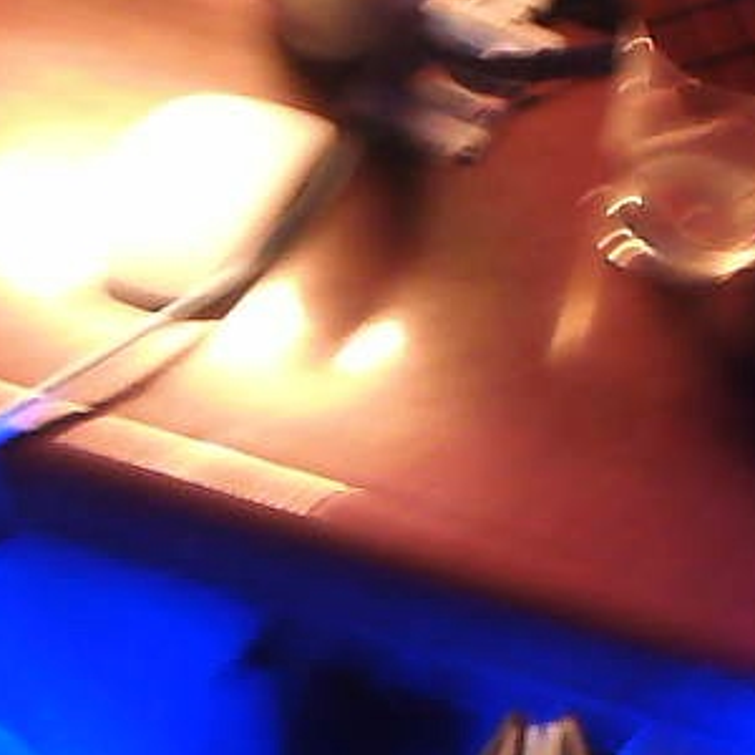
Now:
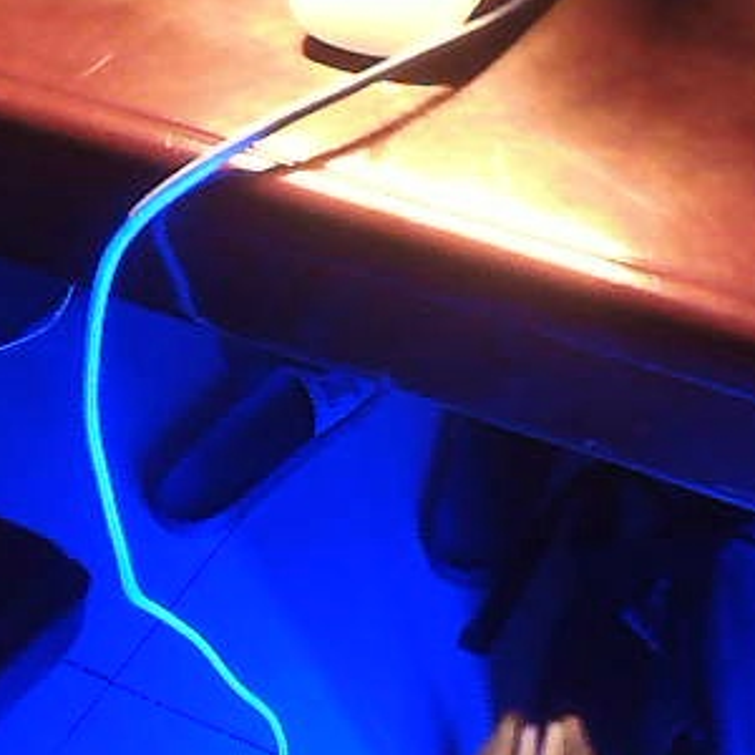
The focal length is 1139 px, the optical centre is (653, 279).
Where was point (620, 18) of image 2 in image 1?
[374, 242]
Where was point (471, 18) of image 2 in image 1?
[242, 255]
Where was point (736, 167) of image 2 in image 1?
[462, 397]
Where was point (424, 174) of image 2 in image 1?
[198, 417]
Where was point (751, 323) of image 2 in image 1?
[464, 549]
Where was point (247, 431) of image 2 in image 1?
hidden
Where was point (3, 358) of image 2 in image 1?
out of view
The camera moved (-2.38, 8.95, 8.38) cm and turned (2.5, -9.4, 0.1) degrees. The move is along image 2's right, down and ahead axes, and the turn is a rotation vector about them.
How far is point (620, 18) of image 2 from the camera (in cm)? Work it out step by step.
In image 1: (374, 242)
Lens distortion: small
Without the rotation = (374, 242) rotated by (-2.5, 9.4, -0.1) degrees = (566, 292)
Parallax in y = 292 - 18 = 274 px
Pixels from centre = 292 - 279 = 13 px
Depth = (focal length × move down - pixels from centre × move ahead) / parallax = (1139 × 8.95 - 13 × 8.38) / 274 = (10194.05 - 108.94) / 274 = 10085.11 / 274 = 36.8 cm
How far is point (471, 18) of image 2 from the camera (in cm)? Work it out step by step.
In image 1: (242, 255)
Lens distortion: small
Without the rotation = (242, 255) rotated by (-2.5, 9.4, -0.1) degrees = (443, 305)
Parallax in y = 305 - 18 = 287 px
Pixels from centre = 305 - 279 = 26 px
Depth = (focal length × move down - pixels from centre × move ahead) / parallax = (1139 × 8.95 - 26 × 8.38) / 287 = (10194.05 - 217.88) / 287 = 9976.17 / 287 = 34.8 cm
